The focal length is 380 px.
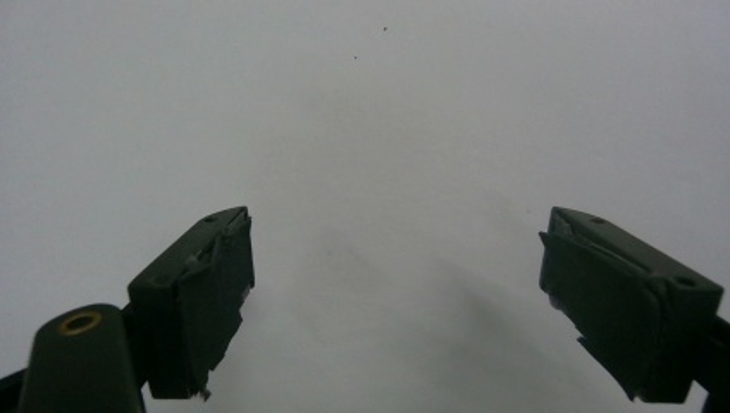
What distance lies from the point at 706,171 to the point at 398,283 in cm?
14.5

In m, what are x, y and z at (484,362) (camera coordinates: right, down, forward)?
(0.038, 0.050, 0.119)

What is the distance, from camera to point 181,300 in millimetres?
63

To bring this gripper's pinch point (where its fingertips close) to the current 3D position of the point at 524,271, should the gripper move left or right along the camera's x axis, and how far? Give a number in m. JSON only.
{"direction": "right", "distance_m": 0.048}

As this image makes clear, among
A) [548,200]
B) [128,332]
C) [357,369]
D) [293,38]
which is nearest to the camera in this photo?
[128,332]

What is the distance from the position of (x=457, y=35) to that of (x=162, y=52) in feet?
0.450

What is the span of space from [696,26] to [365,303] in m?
0.231

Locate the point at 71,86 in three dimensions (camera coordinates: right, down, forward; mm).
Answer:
(-121, -49, 153)

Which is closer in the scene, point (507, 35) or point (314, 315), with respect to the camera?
point (314, 315)

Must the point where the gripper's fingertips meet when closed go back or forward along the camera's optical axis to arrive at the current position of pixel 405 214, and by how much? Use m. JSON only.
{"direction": "forward", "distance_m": 0.025}

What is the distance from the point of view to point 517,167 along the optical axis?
0.151 metres

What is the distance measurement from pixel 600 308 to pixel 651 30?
19.5 cm

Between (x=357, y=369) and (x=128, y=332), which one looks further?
(x=357, y=369)

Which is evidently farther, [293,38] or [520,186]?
[293,38]

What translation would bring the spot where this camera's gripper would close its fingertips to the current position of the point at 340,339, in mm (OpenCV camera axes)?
(-16, 36, 5)

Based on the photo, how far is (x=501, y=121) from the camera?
0.526 feet

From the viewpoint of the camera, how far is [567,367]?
120 millimetres

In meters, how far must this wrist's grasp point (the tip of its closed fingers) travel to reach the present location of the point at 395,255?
0.021

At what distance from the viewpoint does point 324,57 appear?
0.170 meters

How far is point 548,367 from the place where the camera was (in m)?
0.120

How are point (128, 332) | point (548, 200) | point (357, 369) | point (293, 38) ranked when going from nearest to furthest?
point (128, 332)
point (357, 369)
point (548, 200)
point (293, 38)

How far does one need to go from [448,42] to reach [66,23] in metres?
0.177

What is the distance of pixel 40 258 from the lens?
12.1 cm

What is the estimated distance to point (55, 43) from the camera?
6.44 inches

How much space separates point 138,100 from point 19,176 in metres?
0.049

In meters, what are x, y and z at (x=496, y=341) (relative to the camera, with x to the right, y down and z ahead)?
(0.043, 0.044, 0.122)

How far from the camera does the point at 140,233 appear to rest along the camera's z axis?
12.7 centimetres
